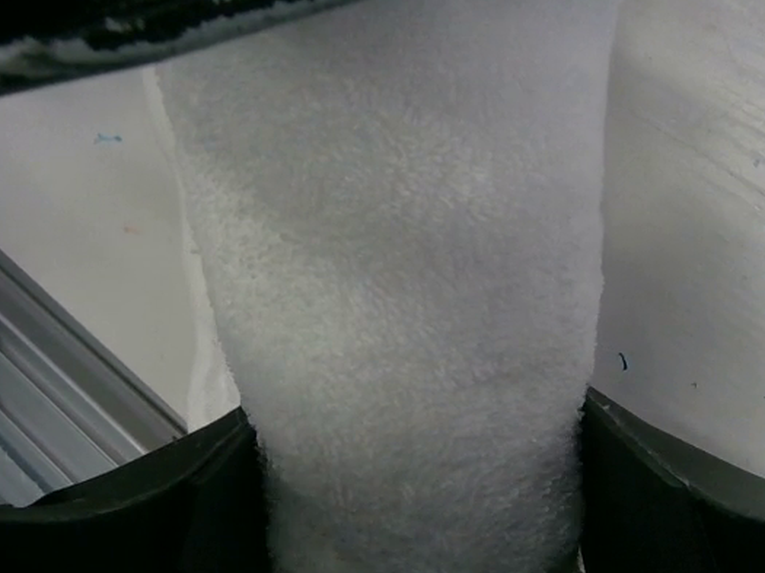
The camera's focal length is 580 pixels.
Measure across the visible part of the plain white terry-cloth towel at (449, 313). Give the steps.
True span ≈ 7.4 cm
Opposite edges: (214, 313), (596, 313)
Span in pixels = 596 − 214 = 382 px
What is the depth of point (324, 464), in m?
0.101
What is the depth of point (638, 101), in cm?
14.9
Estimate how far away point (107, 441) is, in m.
0.257
